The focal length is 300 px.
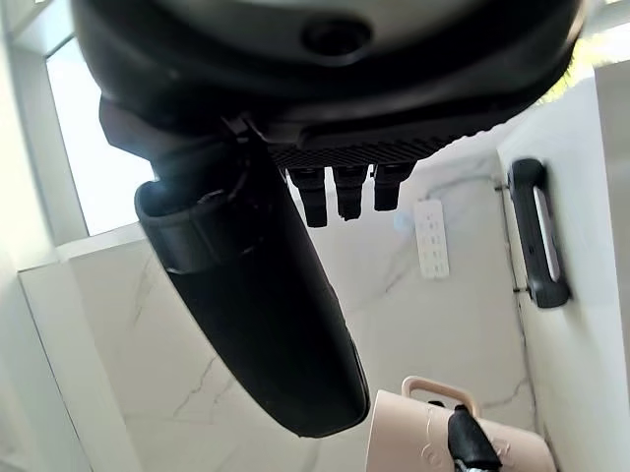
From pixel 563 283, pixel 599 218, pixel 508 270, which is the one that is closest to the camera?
pixel 599 218

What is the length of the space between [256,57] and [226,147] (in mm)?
17

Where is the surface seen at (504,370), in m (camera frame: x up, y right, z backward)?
(-0.301, 0.457, -0.708)

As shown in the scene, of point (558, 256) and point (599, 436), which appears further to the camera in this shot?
point (558, 256)

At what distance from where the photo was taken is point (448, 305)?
75.1cm

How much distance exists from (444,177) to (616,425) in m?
0.581

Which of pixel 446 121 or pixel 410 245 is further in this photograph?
pixel 410 245

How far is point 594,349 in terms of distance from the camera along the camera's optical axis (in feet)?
0.962

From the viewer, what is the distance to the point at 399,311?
0.814m

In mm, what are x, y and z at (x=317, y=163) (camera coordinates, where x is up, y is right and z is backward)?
(24, 1, -86)

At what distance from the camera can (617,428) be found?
242 mm

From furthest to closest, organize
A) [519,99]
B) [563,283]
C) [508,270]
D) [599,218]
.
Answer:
[508,270] > [563,283] > [599,218] > [519,99]

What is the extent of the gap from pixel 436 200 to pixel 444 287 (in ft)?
0.733

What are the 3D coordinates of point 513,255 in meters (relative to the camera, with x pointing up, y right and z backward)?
(-0.023, 0.456, -0.677)

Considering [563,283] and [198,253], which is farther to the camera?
[563,283]

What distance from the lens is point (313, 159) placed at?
0.250 ft

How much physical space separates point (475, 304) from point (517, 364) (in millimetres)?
162

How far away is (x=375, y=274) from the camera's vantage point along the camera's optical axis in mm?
836

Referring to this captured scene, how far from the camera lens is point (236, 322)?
0.069 m

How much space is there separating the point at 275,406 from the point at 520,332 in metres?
0.793

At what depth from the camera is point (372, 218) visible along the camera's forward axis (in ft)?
2.700

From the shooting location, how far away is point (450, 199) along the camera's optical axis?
0.724 metres

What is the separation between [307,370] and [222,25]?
7.3 cm
